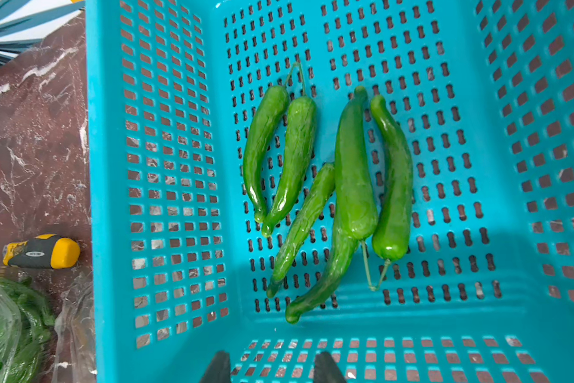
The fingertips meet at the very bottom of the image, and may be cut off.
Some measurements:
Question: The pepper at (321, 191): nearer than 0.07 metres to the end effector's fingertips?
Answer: No

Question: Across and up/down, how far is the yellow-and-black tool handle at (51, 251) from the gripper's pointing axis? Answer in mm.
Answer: 241 millimetres left / 99 millimetres down

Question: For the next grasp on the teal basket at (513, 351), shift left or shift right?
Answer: Right

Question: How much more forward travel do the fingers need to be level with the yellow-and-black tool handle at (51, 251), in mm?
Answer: 196 millimetres

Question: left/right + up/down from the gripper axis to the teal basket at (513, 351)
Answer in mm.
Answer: 125 millimetres right / 44 millimetres down

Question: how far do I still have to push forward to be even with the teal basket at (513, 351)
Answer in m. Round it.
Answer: 0.04 metres

